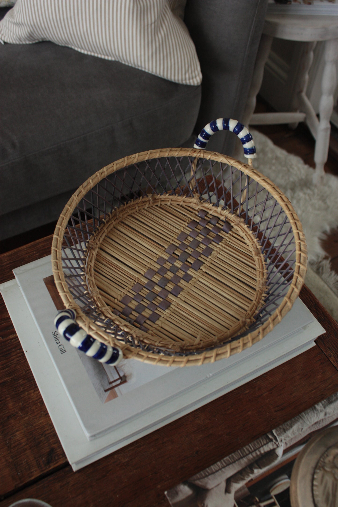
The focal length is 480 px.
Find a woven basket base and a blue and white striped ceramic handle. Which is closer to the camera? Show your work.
Woven basket base: pixel (176, 272), depth ≈ 55.6 cm
Blue and white striped ceramic handle: pixel (85, 339), depth ≈ 42.9 cm
Depths: 42.9 < 55.6
Answer: blue and white striped ceramic handle
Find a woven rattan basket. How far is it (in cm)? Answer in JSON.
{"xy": [177, 254], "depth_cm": 57.2}
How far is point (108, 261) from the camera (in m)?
0.56
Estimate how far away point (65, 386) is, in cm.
47.9
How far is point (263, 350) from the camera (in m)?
0.51
